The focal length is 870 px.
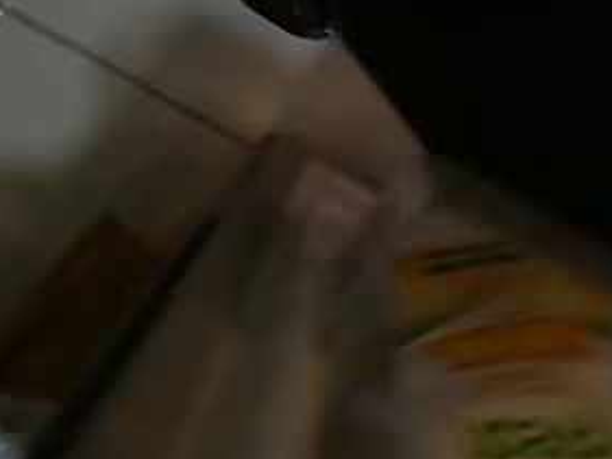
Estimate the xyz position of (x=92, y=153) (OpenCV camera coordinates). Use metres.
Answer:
(-0.163, -0.060, 0.687)

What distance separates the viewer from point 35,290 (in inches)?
28.14

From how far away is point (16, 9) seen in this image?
2.174 ft

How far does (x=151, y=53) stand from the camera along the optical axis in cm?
66.2

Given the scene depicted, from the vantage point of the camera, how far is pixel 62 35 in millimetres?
665

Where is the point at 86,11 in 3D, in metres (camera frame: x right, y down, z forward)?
(-0.164, -0.164, 0.658)

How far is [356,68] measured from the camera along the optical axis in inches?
25.52

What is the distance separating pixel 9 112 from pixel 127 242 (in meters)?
0.133

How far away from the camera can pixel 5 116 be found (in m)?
0.684

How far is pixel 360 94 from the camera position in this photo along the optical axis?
654 mm

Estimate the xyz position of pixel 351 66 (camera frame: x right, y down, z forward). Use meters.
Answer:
(0.035, -0.124, 0.648)

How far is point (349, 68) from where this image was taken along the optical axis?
64.9 centimetres

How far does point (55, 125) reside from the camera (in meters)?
0.683
